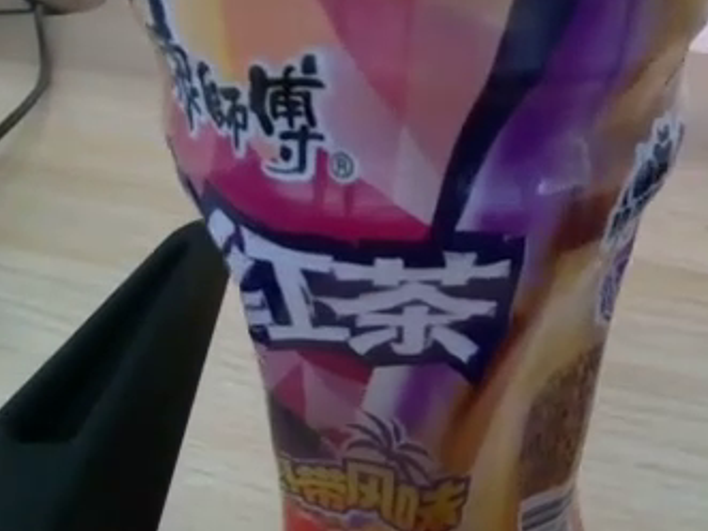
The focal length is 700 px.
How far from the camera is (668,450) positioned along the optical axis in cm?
19.0

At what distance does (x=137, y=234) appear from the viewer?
11.58 inches

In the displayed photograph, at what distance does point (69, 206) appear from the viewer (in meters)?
0.32

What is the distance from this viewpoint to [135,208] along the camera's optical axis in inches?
12.23

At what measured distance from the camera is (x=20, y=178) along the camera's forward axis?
34.2cm

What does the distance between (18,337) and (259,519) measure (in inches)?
4.52

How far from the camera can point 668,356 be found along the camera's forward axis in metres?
0.22

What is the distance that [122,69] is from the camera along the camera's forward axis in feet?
1.42

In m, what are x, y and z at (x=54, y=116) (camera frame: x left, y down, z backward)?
(0.153, -0.077, -0.392)

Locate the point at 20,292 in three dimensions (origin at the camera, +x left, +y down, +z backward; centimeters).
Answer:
(11.8, 1.0, -27.2)

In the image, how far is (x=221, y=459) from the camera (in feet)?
0.68

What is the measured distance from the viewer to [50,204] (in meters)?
0.32

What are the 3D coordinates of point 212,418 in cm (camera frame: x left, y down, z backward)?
(4.1, 4.5, -21.7)
